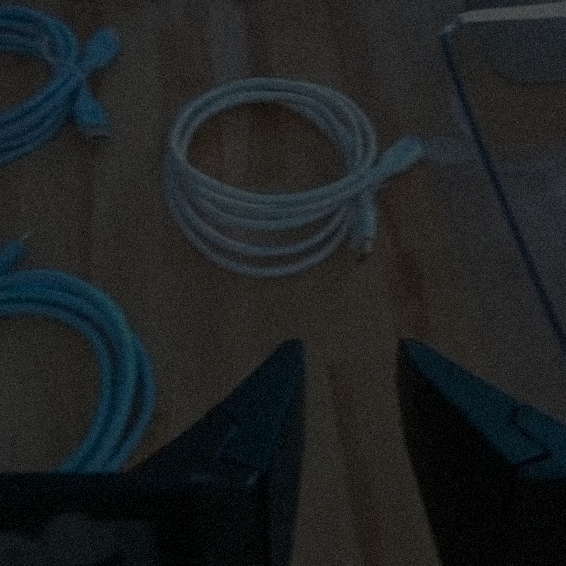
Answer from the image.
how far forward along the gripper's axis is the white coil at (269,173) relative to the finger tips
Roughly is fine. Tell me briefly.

10 inches in the pointing direction.

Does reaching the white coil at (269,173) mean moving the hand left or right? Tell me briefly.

Hmm, left.

